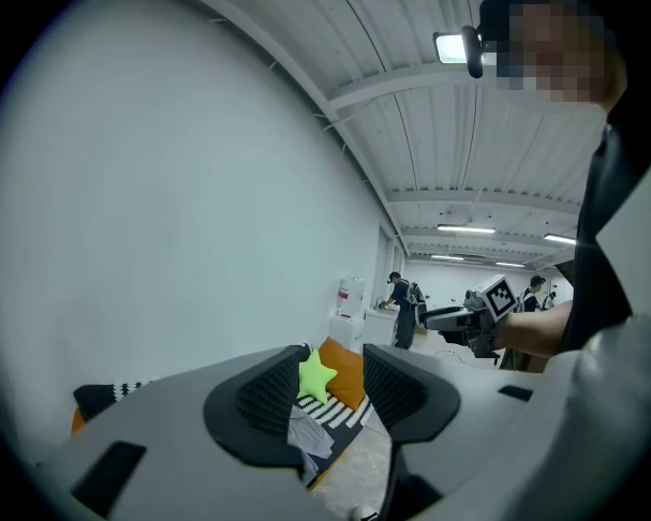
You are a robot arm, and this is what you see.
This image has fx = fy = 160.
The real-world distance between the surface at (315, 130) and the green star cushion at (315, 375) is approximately 2.14 meters.
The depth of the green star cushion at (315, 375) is 1.01 meters.
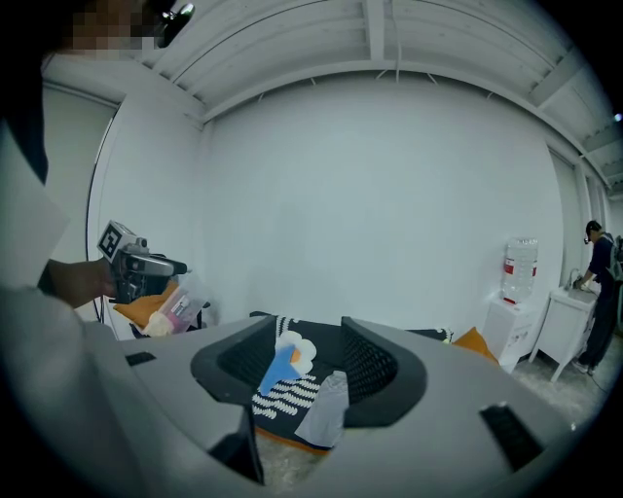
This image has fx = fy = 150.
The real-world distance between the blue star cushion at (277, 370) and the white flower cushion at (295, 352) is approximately 0.20 meters.
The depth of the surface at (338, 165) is 0.97 meters.
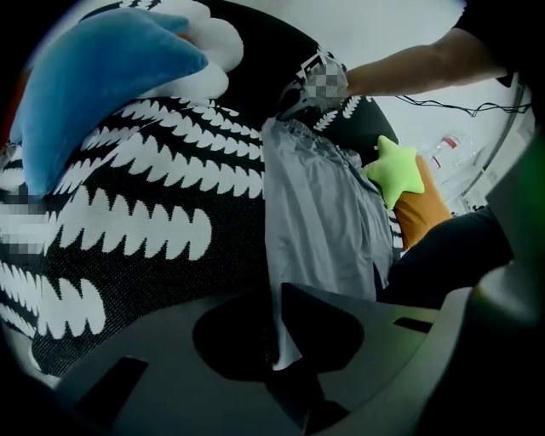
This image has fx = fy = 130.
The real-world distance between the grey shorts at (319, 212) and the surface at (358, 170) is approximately 0.33 meters.
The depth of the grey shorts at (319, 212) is 0.21 meters.
